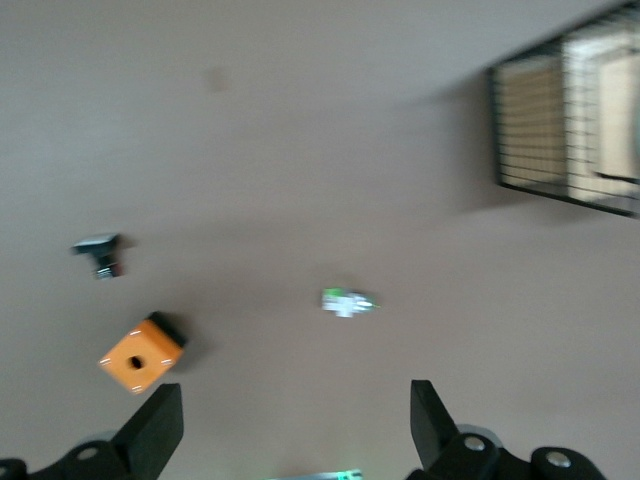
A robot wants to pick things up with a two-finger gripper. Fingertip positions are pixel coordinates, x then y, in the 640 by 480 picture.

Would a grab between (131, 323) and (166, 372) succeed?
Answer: Yes

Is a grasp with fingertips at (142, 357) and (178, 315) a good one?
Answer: No

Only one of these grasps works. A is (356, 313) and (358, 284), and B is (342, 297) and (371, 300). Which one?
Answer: A

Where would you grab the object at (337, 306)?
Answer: [[319, 297], [375, 299]]

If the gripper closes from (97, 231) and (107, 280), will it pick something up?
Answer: Yes

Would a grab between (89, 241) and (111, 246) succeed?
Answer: No

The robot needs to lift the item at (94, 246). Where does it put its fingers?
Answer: [[86, 231], [119, 282]]

